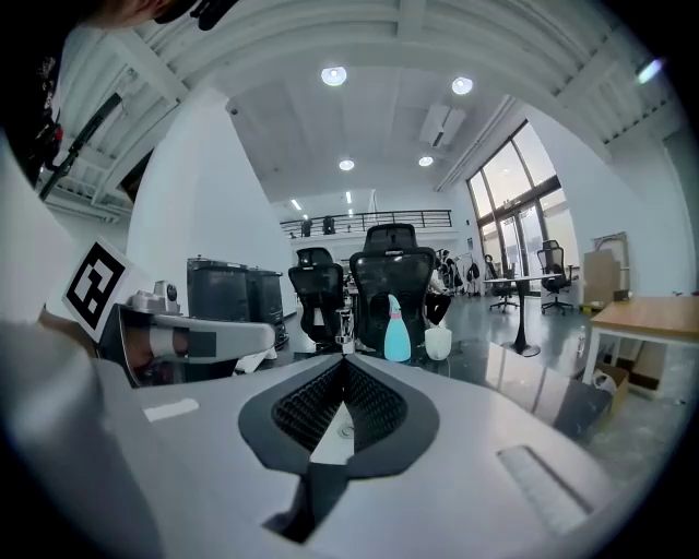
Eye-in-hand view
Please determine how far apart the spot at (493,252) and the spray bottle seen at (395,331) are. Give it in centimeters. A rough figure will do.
596 cm
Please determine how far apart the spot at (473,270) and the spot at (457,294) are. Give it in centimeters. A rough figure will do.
98 cm
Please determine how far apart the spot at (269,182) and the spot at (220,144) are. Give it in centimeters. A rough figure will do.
441 cm
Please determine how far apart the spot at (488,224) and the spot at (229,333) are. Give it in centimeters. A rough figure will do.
651 cm
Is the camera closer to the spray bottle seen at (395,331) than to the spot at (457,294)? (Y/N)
Y
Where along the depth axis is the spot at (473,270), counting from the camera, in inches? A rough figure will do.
179 in
